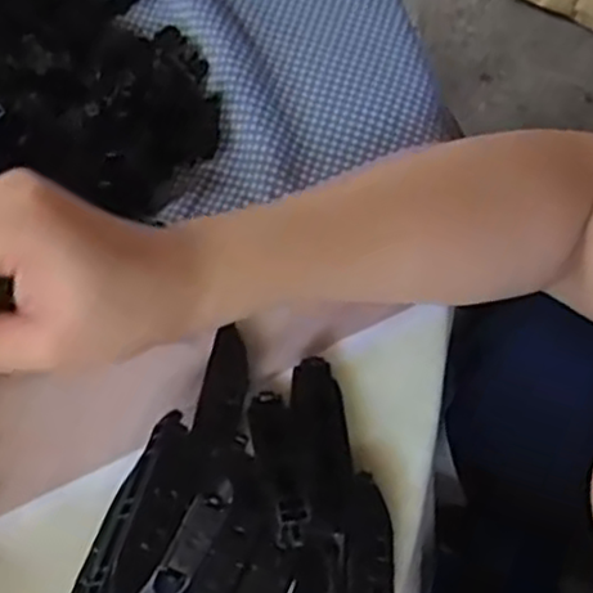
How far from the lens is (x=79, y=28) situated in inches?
18.77

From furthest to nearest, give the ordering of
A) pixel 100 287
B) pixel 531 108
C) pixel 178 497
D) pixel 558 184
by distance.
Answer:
pixel 531 108 > pixel 558 184 > pixel 178 497 > pixel 100 287

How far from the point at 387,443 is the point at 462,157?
5.13 inches

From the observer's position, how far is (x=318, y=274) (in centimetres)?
36.6

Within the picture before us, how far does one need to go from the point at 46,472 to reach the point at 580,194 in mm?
264

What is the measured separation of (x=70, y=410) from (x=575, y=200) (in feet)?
0.80

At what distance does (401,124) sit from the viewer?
17.75 inches

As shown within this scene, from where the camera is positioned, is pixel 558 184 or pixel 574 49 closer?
pixel 558 184

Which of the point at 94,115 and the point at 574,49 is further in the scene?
the point at 574,49

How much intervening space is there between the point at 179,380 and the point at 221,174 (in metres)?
0.12

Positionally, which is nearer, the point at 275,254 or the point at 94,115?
the point at 275,254

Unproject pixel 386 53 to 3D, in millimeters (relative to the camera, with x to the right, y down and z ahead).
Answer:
(52, -137, 480)

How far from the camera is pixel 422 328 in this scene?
0.39 meters

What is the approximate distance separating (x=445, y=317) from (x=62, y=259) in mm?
180

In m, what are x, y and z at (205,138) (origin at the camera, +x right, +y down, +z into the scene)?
(-0.046, -0.082, 0.451)

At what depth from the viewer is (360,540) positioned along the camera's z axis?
329 millimetres

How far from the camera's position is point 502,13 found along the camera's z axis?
160.5 cm

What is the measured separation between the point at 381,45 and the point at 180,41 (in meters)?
0.11

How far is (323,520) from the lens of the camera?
33.0 centimetres

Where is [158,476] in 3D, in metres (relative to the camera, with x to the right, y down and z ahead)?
(-0.052, 0.069, 0.331)

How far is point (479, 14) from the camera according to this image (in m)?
1.61

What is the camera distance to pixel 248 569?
0.33 meters

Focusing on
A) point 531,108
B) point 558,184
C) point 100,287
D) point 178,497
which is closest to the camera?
point 100,287
